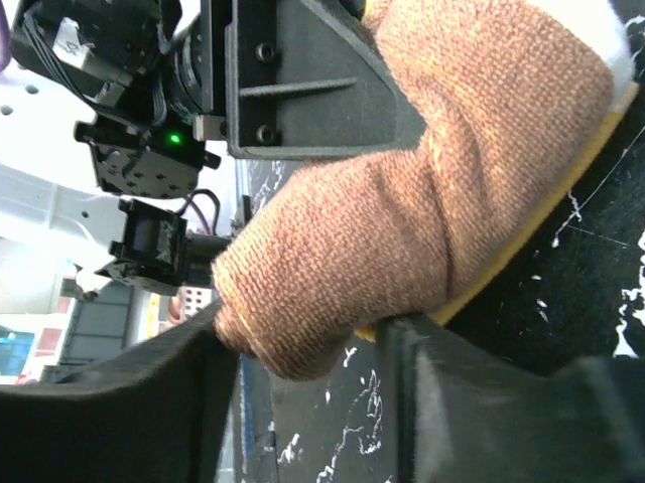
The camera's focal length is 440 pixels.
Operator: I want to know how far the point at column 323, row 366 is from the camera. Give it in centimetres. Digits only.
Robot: 11.4
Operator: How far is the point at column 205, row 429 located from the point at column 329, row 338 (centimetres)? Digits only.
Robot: 3.5
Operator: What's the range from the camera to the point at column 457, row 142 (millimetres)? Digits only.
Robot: 100
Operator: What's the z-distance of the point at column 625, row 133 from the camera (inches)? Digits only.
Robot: 4.2
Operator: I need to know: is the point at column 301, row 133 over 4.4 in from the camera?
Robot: Yes
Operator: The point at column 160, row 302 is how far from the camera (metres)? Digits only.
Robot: 0.681
